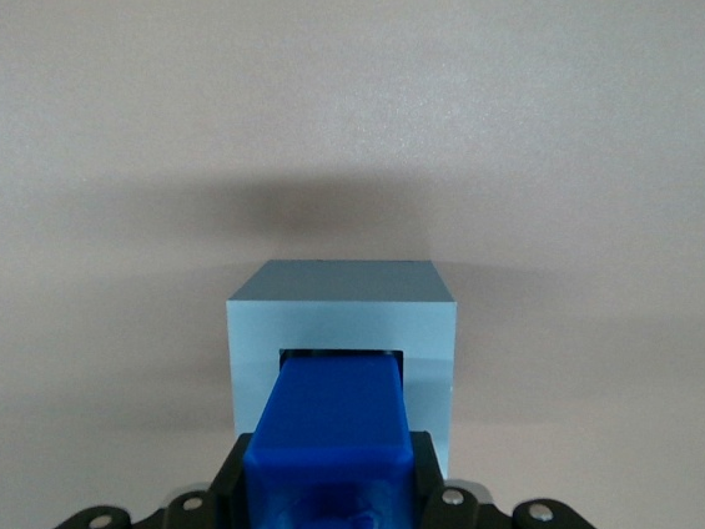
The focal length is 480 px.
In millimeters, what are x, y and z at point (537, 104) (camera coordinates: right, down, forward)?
(94, -82, 243)

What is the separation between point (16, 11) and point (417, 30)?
0.197m

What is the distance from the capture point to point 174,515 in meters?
0.101

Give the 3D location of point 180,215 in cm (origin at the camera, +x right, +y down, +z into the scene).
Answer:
(-9.2, -2.6, 26.1)

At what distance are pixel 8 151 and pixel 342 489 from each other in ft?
0.824

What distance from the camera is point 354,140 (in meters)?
0.250

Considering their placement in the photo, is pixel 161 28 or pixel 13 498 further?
pixel 13 498

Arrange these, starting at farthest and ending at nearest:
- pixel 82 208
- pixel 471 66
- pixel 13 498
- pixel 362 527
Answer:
pixel 13 498
pixel 82 208
pixel 471 66
pixel 362 527

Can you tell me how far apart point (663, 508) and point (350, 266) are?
25.1 cm

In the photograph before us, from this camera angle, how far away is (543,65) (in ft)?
0.786

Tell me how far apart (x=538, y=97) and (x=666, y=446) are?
0.220 m

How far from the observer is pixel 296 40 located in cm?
24.2

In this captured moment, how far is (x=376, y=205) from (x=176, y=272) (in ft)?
0.380

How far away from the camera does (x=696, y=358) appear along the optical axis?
267mm

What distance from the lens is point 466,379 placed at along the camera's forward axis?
0.899ft

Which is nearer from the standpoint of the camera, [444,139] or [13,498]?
[444,139]

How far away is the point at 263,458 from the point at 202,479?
199 mm

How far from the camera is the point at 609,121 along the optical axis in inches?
9.59

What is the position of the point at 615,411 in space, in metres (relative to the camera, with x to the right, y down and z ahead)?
(0.156, 0.087, 0.275)

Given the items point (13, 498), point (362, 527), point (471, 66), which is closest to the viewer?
point (362, 527)

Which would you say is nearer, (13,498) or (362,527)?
(362,527)

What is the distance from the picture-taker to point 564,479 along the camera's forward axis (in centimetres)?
28.5

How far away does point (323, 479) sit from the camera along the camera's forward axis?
4.97 inches
